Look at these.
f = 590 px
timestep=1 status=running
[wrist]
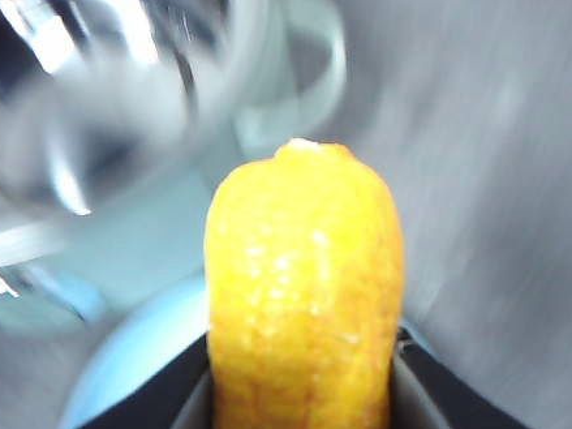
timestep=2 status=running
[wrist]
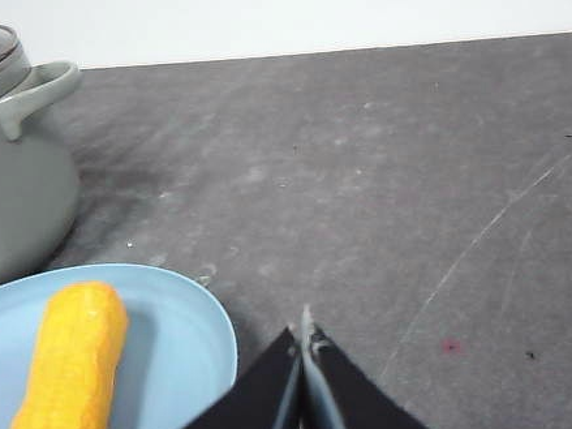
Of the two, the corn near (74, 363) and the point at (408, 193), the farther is the point at (408, 193).
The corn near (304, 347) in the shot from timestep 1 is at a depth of 9 cm.
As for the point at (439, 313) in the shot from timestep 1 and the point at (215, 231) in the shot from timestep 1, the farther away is the point at (439, 313) in the shot from timestep 1.
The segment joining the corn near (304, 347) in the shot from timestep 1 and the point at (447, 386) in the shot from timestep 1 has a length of 3 cm.
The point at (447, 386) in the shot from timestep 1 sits 10 cm from the camera.
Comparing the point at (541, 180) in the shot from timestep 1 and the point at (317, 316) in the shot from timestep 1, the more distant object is the point at (541, 180) in the shot from timestep 1.
